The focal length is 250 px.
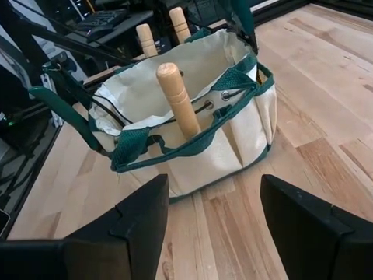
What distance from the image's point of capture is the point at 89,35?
104.0 centimetres

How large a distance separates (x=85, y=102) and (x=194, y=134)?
13.4 cm

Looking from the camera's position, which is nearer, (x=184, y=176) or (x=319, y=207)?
(x=319, y=207)

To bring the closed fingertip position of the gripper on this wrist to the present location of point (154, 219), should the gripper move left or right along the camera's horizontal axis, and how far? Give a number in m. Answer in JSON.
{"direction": "left", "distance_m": 0.025}

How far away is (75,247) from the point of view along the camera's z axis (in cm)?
3.7

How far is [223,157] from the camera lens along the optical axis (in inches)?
10.76

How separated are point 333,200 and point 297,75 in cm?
25.9

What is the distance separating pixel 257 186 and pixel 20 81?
350.5 centimetres

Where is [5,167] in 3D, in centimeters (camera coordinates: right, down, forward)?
(-202.6, 31.0, 285.7)

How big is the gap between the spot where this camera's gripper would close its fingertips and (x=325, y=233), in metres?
0.05

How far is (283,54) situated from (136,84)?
13.37 inches

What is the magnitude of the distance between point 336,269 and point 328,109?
0.34m

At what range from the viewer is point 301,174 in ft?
0.93

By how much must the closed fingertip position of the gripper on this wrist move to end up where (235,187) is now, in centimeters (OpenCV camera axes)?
(4.5, 4.0, 19.8)

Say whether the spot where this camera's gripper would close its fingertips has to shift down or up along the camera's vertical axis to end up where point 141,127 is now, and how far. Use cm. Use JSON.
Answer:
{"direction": "up", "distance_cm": 3.0}

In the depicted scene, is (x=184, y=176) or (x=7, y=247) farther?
(x=184, y=176)

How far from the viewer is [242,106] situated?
8.55 inches

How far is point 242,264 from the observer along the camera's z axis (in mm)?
236

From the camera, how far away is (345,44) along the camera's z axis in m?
0.45

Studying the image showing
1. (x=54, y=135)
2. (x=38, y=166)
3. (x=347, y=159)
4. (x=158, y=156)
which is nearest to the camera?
(x=158, y=156)

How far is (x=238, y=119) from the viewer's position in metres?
0.25

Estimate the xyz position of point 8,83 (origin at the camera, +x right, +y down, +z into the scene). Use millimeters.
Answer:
(-2094, -665, 3004)

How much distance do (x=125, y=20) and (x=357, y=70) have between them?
1051mm

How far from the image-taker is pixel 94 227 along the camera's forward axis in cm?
6.2

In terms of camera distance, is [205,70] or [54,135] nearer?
[205,70]

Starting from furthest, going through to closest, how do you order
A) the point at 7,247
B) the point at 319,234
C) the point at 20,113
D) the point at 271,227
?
the point at 20,113 > the point at 271,227 > the point at 319,234 > the point at 7,247

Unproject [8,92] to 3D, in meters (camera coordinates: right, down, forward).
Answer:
(-2.040, -0.541, 2.926)
